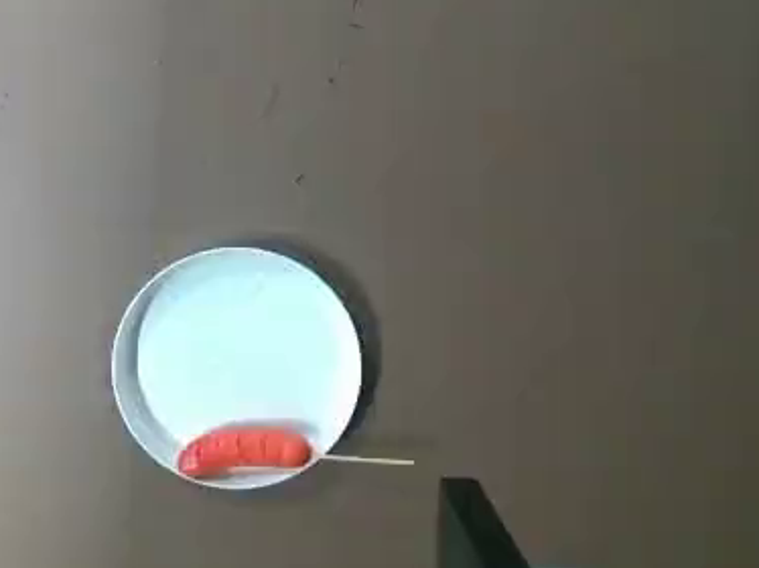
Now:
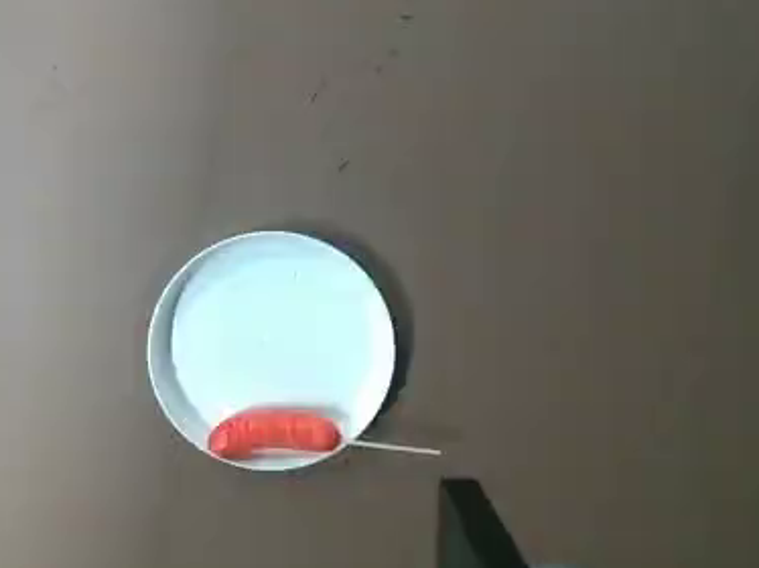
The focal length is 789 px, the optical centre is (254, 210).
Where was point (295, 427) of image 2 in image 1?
[265, 444]
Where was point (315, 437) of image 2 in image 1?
[286, 453]
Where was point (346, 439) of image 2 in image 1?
[317, 454]
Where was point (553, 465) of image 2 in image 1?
[528, 470]
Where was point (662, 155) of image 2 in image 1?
[622, 152]
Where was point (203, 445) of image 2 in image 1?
[174, 466]
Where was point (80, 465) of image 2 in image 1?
[52, 491]
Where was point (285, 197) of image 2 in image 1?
[243, 213]
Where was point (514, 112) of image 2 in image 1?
[470, 116]
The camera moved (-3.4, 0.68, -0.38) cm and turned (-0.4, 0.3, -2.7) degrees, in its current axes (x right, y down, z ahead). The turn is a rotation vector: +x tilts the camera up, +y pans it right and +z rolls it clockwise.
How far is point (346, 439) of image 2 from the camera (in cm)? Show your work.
In image 1: (317, 454)
Lens distortion: small
Without the rotation = (317, 454) rotated by (0.4, -0.3, 2.7) degrees = (301, 450)
Disparity in x = 301 - 346 = -45 px
Pixels from centre = 301 - 254 = 47 px
Depth = (focal length * move right - pixels from centre * move ahead) / disparity = (789 * (-3.4) - 47 * (-0.38)) / (-45) = (-2682.6 - (-17.86)) / (-45) = -2664.74 / (-45) = 59.2 cm
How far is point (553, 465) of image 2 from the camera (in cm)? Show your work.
In image 1: (528, 470)
Lens distortion: small
Without the rotation = (528, 470) rotated by (0.4, -0.3, 2.7) degrees = (510, 476)
Disparity in x = 510 - 553 = -43 px
Pixels from centre = 510 - 254 = 256 px
Depth = (focal length * move right - pixels from centre * move ahead) / disparity = (789 * (-3.4) - 256 * (-0.38)) / (-43) = (-2682.6 - (-97.28)) / (-43) = -2585.32 / (-43) = 60.1 cm
